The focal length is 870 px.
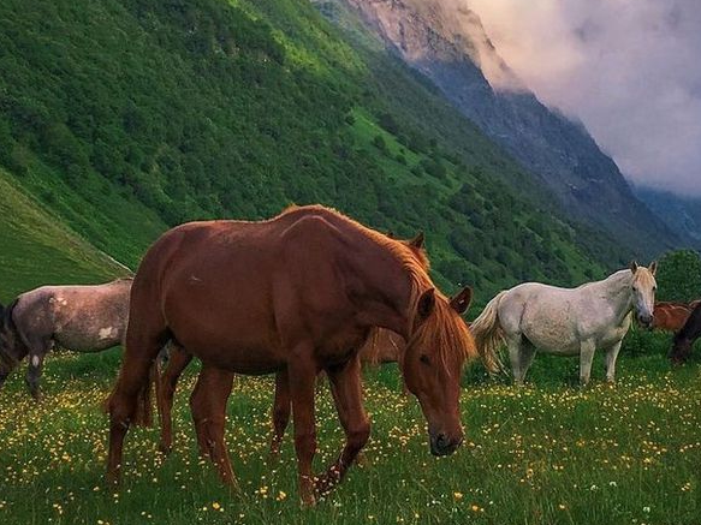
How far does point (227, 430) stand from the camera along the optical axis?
1367 centimetres

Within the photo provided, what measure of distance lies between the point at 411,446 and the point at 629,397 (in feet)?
16.0

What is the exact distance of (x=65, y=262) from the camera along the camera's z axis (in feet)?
187

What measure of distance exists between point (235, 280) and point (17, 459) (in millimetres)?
4692

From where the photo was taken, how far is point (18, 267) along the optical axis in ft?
173

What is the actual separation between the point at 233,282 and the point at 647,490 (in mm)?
4656

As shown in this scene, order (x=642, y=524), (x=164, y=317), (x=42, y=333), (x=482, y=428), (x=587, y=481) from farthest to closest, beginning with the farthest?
(x=42, y=333) > (x=482, y=428) > (x=164, y=317) > (x=587, y=481) > (x=642, y=524)

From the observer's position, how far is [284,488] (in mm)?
9367

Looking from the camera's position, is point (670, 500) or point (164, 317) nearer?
point (670, 500)

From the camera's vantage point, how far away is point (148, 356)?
10.8m

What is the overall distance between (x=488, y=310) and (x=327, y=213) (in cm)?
1324

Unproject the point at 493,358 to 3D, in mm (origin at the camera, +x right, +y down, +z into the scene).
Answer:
(3334, 2241, 20239)

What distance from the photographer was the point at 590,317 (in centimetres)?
1972

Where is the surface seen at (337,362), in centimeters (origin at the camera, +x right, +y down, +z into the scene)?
(-13, 102, 895)

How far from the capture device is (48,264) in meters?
55.2

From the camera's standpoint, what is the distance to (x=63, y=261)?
188 feet

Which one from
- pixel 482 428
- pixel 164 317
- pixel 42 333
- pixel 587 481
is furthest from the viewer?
pixel 42 333

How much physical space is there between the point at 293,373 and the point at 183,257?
96.3 inches

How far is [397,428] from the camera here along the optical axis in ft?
40.8

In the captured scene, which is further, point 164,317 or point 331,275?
point 164,317

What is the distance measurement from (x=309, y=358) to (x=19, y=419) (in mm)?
9138

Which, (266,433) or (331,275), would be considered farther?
(266,433)

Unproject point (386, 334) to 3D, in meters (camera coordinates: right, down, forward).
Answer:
(0.73, 1.45, 17.60)
